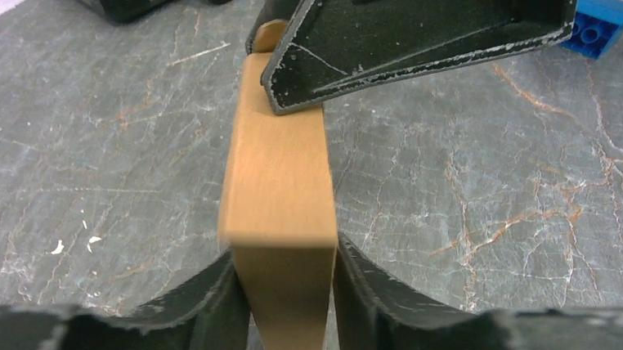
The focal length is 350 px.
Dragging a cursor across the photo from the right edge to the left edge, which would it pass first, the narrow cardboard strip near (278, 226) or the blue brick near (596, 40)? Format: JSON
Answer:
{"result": "the blue brick"}
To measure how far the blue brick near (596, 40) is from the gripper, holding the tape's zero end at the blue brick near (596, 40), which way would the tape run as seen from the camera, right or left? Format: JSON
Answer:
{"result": "left"}
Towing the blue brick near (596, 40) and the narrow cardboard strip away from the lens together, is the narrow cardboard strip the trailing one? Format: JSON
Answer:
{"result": "yes"}
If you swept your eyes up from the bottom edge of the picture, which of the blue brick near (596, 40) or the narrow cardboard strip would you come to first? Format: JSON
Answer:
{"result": "the narrow cardboard strip"}
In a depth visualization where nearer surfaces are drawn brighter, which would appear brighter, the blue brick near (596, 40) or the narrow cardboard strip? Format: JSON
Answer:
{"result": "the narrow cardboard strip"}
